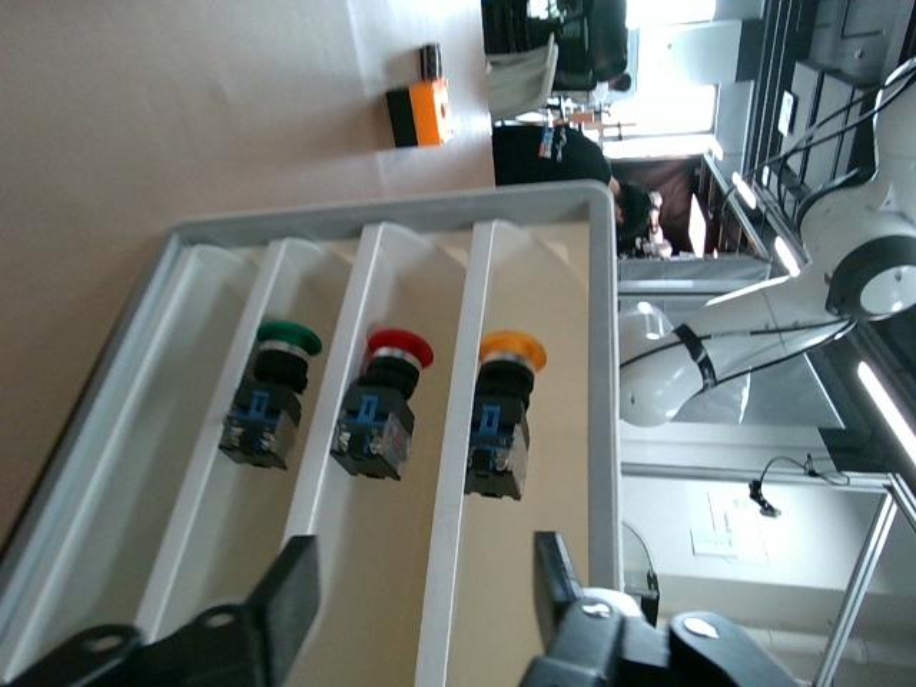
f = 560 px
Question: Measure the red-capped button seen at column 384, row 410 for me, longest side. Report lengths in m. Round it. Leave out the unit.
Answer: 0.08

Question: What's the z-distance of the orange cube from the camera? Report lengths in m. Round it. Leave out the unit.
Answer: 0.75

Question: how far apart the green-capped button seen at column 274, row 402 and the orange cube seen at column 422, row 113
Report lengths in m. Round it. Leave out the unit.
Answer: 0.58

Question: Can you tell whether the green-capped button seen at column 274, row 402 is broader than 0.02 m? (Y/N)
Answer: Y

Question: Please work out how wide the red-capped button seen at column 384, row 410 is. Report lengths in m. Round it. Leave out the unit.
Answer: 0.04

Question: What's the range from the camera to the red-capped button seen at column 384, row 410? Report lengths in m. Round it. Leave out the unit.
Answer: 0.27

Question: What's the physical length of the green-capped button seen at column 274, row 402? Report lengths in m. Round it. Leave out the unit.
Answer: 0.08

